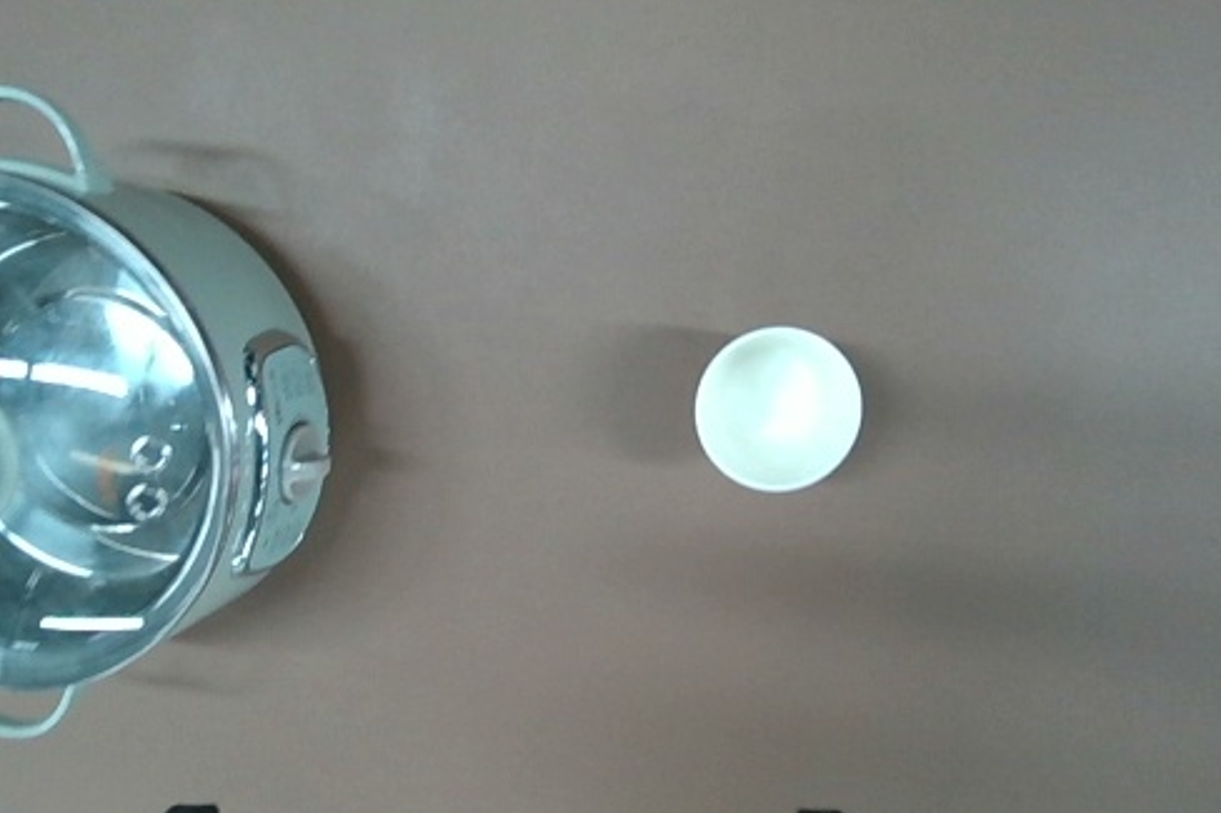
Any idea how wide the cup is? Use a full sentence.
Answer:
The real width of the cup is roughly 0.077 m.
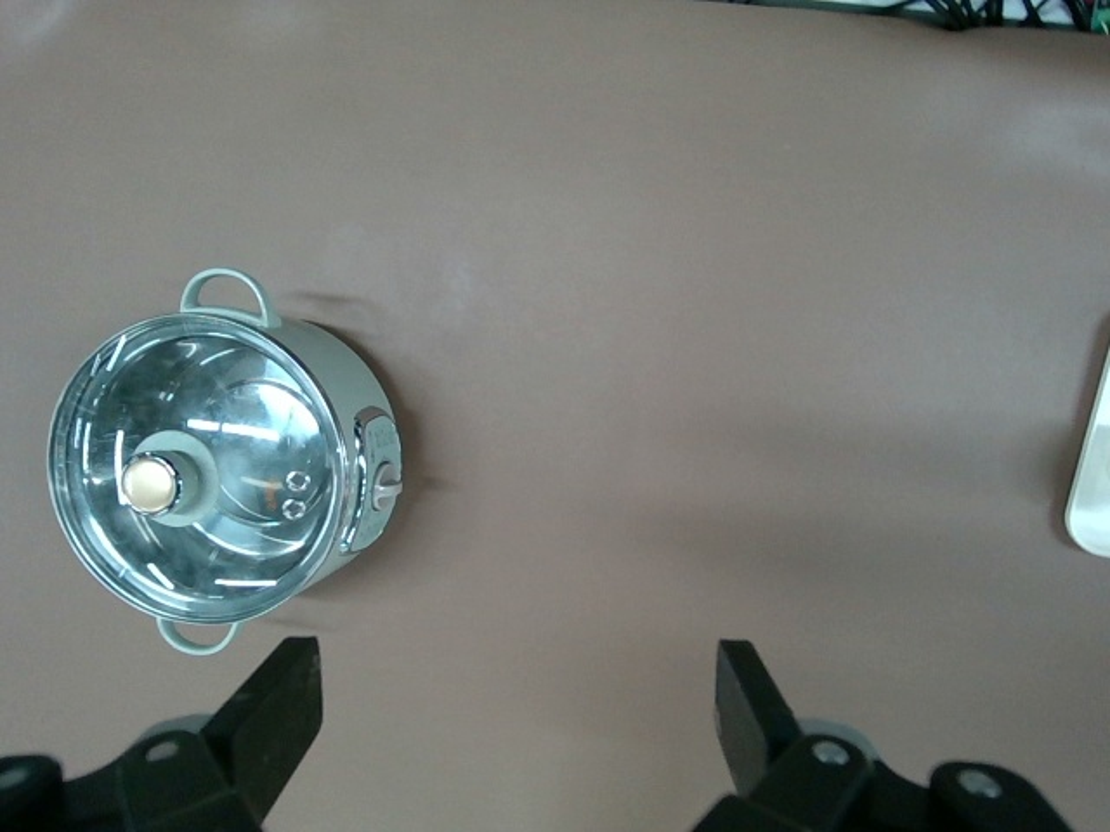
Any idea how wide the pot is? Use a full sentence.
Answer:
The real width of the pot is roughly 0.265 m.
